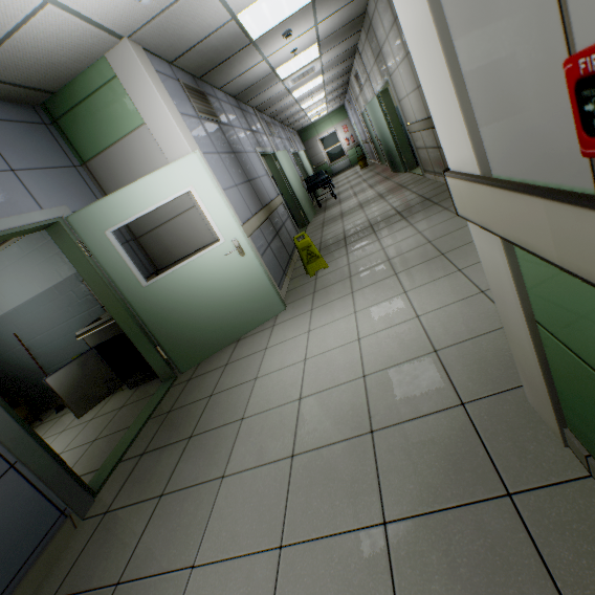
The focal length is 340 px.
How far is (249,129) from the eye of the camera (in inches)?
288

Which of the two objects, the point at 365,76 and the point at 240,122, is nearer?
the point at 240,122

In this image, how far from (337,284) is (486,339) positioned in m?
2.21

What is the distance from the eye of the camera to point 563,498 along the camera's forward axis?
3.92ft

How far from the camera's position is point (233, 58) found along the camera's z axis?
16.8 feet

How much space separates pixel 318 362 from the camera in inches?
109

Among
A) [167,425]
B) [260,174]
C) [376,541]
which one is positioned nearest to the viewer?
[376,541]

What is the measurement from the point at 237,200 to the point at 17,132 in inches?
92.1

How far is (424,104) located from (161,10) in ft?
12.8

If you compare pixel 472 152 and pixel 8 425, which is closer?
pixel 472 152

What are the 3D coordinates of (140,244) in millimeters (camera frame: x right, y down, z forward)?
(-1982, -673, 4246)

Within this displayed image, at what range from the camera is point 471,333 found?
217cm

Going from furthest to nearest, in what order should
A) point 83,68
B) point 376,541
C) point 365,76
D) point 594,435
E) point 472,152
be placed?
1. point 365,76
2. point 83,68
3. point 376,541
4. point 594,435
5. point 472,152

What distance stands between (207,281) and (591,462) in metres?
3.43

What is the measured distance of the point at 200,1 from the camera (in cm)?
339

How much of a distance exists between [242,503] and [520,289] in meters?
1.75

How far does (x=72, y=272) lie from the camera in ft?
14.6

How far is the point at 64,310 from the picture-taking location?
15.4 feet

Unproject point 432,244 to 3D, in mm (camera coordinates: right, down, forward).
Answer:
(1527, -603, 3786)

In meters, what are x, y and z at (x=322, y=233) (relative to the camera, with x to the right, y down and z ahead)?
(0.54, -1.42, 7.35)

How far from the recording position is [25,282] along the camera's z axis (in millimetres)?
4575

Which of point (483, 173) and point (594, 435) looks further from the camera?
point (594, 435)

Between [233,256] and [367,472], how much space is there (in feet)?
9.10
